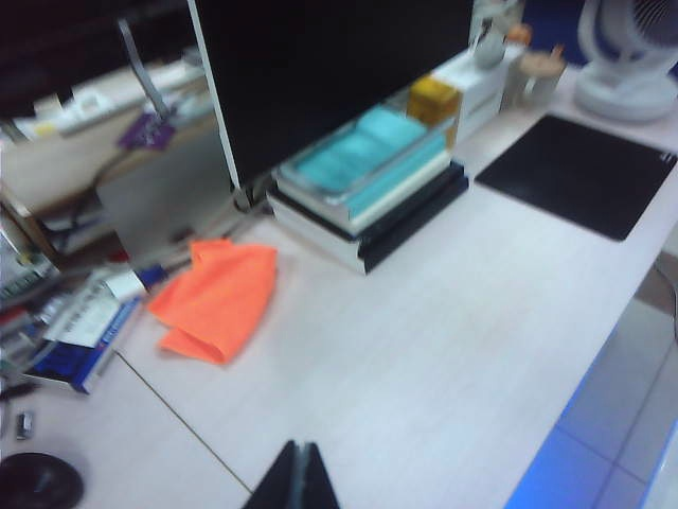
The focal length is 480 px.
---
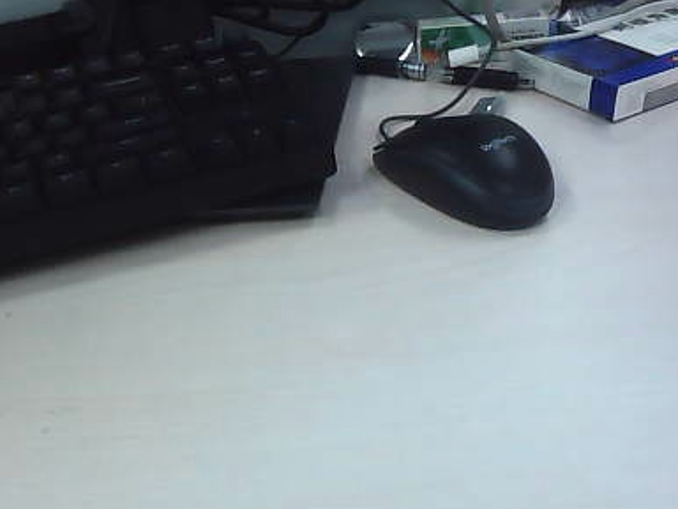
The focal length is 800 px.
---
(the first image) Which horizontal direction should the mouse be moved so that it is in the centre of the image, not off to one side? right
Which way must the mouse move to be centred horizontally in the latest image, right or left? left
